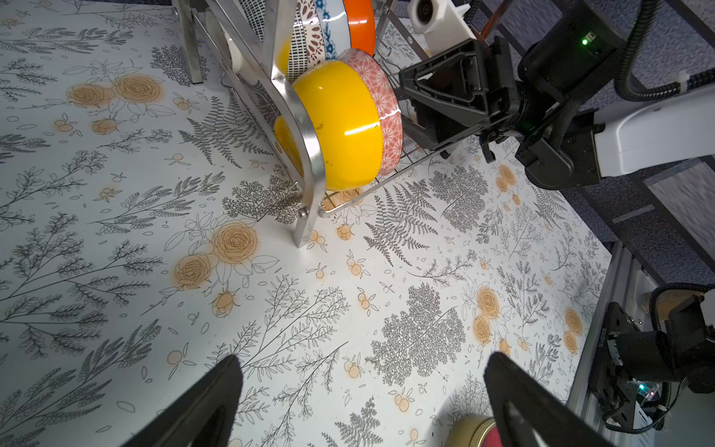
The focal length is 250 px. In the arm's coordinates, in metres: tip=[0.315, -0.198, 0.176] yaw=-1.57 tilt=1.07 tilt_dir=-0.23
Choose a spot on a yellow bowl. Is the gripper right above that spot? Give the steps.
Yellow bowl: pixel (333, 94)
Where the gripper would land: (292, 377)
Error right in the image: about -0.015 m (measured in the arm's xy plane; from this camera angle, the point appears right of the landing spot)
Error up in the image: about 0.175 m
Image right, in the arm's axes = (cos(yaw), sin(yaw)) = (cos(-1.57), sin(-1.57)) = (0.001, -1.000)
Image up, in the arm's axes = (-sin(yaw), cos(yaw)) = (1.000, 0.001)
Move = error right * image right + error up * image up = -0.015 * (0.001, -1.000) + 0.175 * (1.000, 0.001) = (0.175, 0.015) m
New position = tip + move = (0.315, -0.198) + (0.175, 0.015) = (0.490, -0.183) m
Distance to move = sqrt(0.175^2 + 0.015^2) = 0.176 m
Lined up (within 0.02 m)? 0.176 >= 0.02, so no
